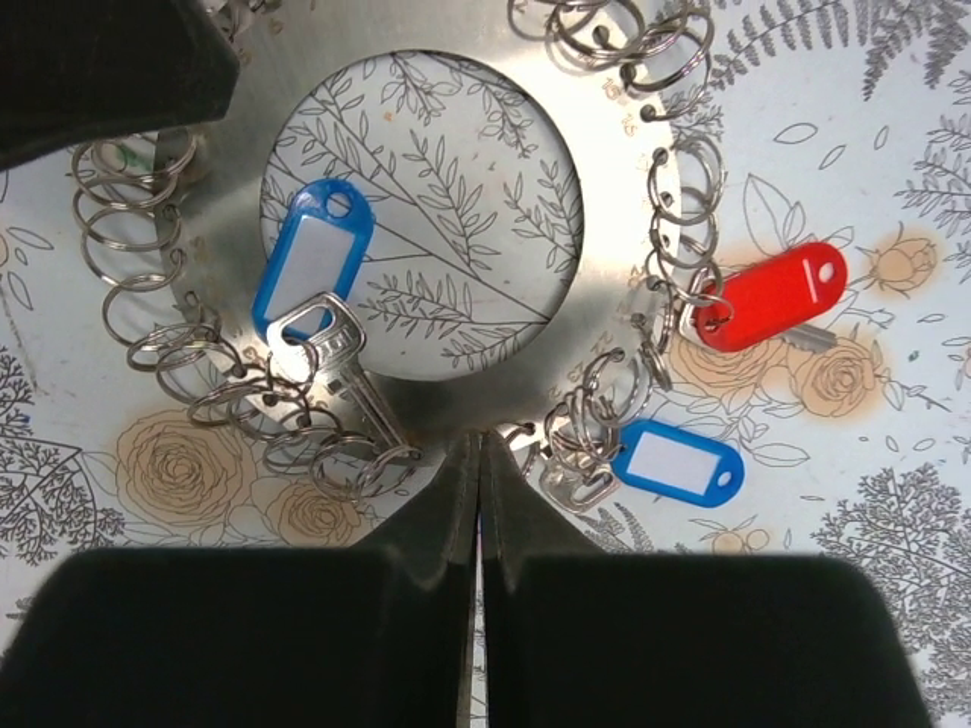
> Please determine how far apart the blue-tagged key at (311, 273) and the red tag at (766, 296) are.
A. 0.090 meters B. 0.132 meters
B
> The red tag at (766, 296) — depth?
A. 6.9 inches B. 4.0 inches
A
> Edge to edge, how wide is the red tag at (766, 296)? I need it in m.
0.021 meters
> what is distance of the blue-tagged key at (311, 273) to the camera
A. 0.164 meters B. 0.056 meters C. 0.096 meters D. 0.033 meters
A
